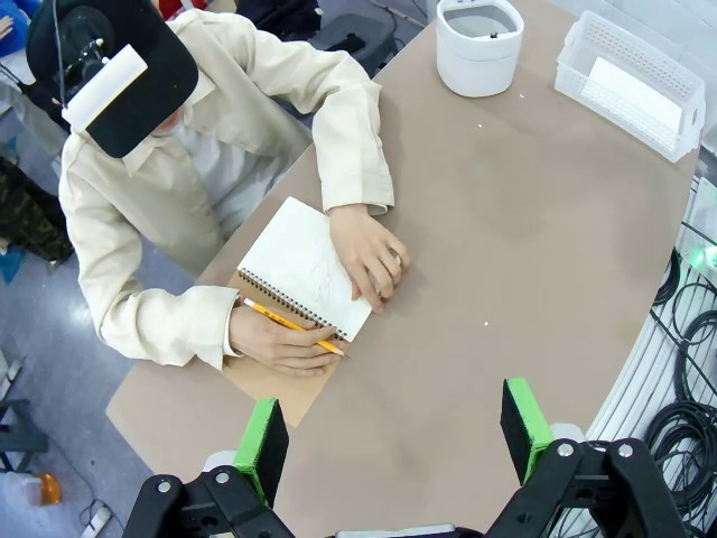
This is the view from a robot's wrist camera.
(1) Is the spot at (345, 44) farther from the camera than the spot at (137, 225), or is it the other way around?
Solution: spot at (345, 44)
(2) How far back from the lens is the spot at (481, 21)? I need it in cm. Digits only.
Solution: 59.1
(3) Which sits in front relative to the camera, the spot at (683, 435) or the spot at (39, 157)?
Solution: spot at (683, 435)
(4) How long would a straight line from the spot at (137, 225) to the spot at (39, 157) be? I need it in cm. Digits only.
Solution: 239.7
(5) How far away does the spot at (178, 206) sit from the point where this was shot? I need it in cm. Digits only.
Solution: 61.5
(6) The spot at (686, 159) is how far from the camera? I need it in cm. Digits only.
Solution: 55.1
